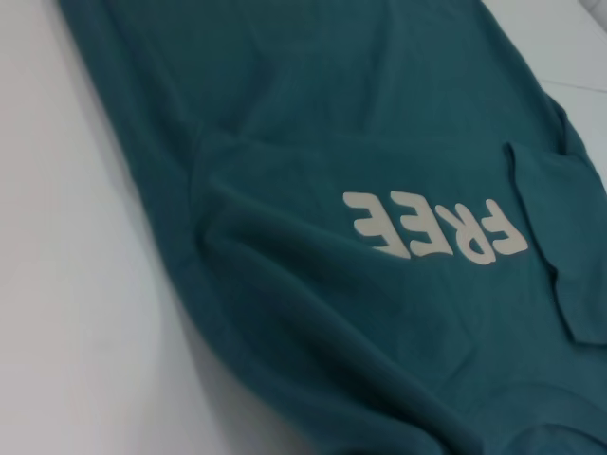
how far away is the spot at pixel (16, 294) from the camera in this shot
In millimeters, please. 241
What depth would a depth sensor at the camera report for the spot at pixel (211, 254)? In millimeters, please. 286
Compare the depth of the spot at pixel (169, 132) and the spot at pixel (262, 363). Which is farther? spot at pixel (169, 132)
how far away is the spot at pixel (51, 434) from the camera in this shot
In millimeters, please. 214
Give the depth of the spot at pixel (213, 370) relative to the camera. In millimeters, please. 260
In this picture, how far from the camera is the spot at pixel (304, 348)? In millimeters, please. 273
